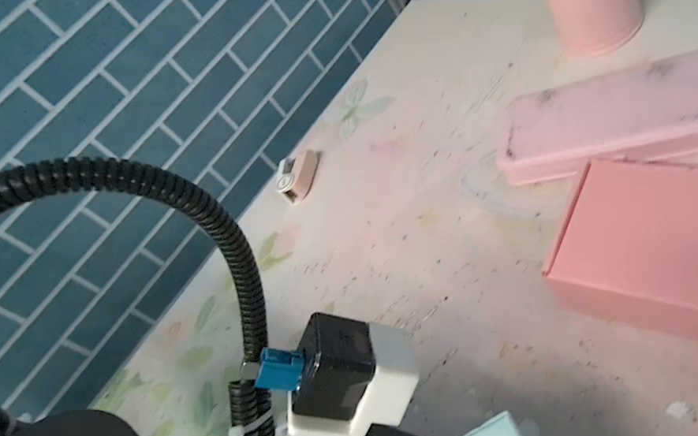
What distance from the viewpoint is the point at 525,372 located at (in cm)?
38.0

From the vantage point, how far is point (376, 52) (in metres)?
0.80

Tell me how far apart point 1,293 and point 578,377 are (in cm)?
62.0

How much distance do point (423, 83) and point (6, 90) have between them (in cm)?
44.5

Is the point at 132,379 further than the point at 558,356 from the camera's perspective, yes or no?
Yes

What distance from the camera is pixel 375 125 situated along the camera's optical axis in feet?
2.26

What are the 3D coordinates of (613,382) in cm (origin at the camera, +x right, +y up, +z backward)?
(18.0, -10.5, -33.6)

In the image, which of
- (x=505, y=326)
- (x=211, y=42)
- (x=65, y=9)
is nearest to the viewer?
(x=505, y=326)

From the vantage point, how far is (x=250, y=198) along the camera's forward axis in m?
0.83

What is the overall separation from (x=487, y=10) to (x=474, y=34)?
0.147ft

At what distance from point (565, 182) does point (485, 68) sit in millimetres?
221

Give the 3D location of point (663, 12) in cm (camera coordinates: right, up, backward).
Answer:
(32.9, 20.2, -49.6)

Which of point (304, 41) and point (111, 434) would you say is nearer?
point (111, 434)

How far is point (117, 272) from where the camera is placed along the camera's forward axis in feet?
2.44

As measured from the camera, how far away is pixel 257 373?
0.23m

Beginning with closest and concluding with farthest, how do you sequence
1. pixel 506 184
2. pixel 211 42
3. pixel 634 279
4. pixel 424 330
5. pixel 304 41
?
1. pixel 634 279
2. pixel 424 330
3. pixel 506 184
4. pixel 211 42
5. pixel 304 41

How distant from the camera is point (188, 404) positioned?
0.59m

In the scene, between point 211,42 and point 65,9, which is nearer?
point 65,9

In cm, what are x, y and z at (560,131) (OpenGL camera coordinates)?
(19.2, 7.3, -45.1)

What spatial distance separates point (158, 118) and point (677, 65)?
0.60 metres

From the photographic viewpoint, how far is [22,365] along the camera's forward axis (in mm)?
707

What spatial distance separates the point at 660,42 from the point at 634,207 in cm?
22.9

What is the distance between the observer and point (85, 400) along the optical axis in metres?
0.75
